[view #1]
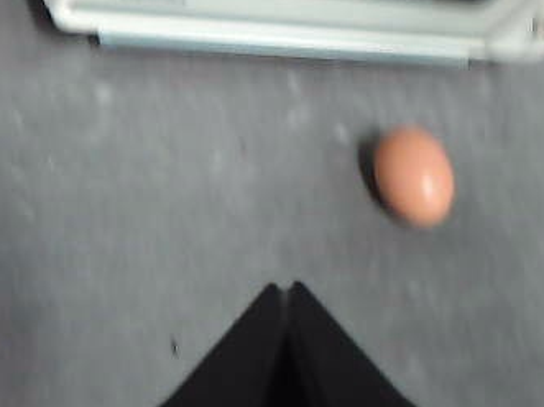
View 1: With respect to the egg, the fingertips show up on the left side of the frame.
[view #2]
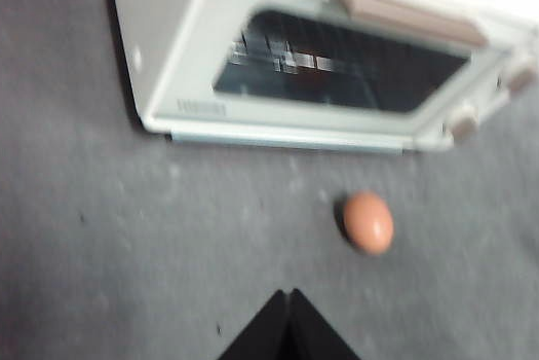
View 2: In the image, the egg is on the right.
